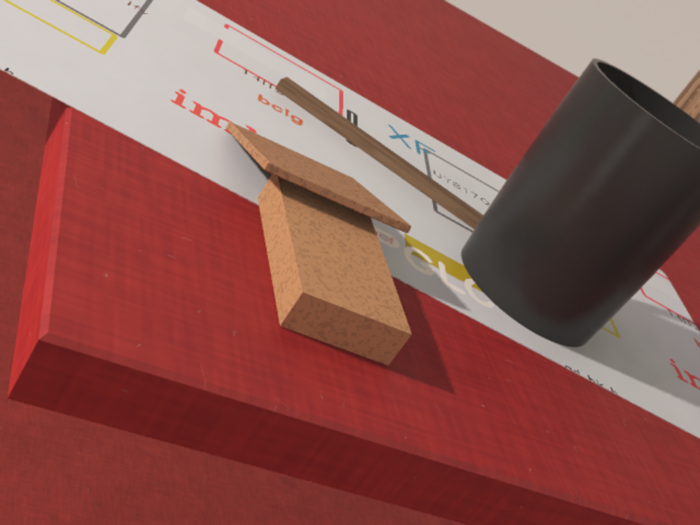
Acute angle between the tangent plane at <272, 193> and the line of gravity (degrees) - 0 deg
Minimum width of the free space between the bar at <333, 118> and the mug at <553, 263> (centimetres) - 1.1 cm
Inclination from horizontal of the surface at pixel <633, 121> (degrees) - 90 deg
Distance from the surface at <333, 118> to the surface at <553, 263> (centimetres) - 16.9 cm
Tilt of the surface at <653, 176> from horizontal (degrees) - 89 deg
